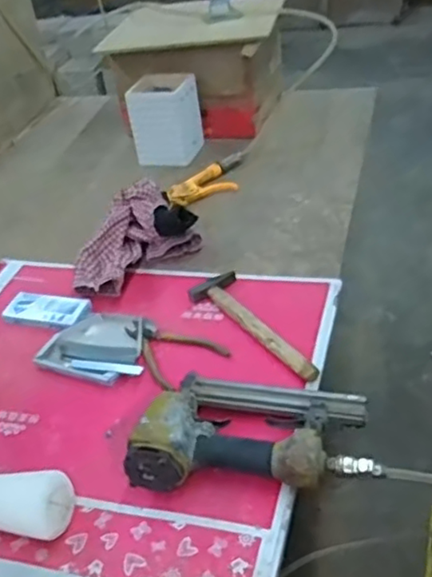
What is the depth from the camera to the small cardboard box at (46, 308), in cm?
92.3
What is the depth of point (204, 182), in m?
1.151
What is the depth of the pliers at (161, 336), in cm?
83.6
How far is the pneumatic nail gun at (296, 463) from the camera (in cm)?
67.6
